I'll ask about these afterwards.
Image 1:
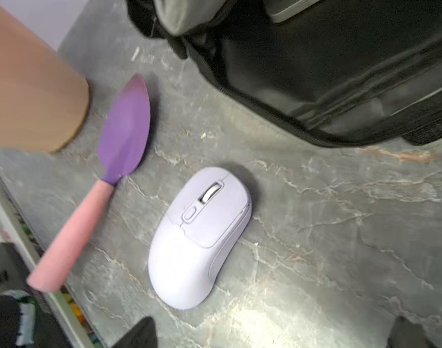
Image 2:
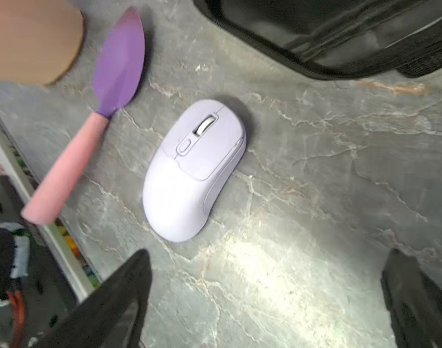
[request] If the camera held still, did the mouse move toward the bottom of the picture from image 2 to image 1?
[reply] yes
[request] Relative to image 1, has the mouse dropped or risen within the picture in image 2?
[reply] risen
